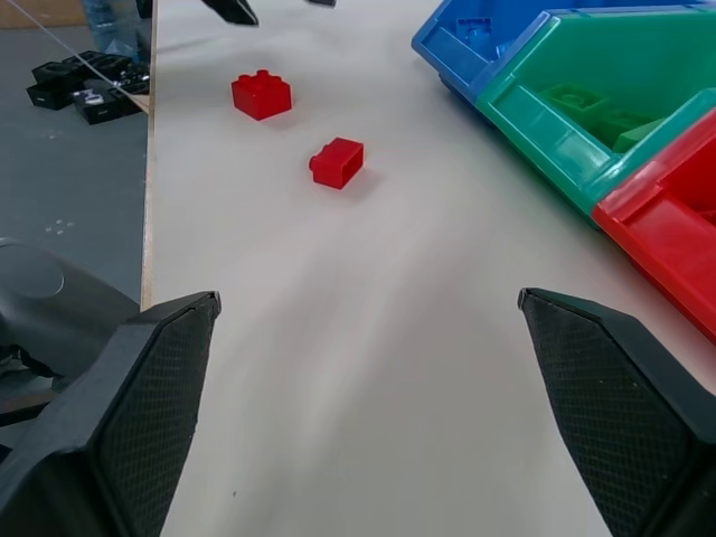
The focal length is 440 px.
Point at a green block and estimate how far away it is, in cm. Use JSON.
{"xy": [580, 97], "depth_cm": 26.8}
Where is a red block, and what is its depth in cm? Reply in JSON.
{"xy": [262, 95], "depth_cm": 31.1}
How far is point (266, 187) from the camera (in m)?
0.258
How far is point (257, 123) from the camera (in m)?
0.316
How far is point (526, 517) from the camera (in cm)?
13.0
